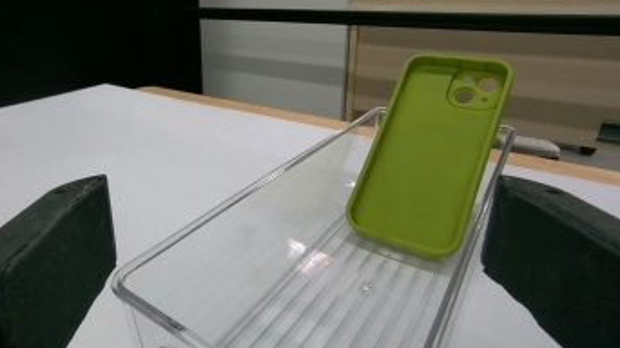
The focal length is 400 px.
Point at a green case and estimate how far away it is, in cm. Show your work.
Pixel: (410, 203)
Endpoints: (380, 131), (485, 166)
Size in the image = sqrt((485 - 380)^2 + (166 - 131)^2) = 111 px
True size ≈ 7.4 cm
Depth = focal length * true size / size in the image = 400 * 7.4 / 111 = 26.7 cm
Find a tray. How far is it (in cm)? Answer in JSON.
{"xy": [267, 296], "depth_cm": 22.3}
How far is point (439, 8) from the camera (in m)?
1.216
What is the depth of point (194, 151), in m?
0.430
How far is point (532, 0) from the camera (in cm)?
112.3
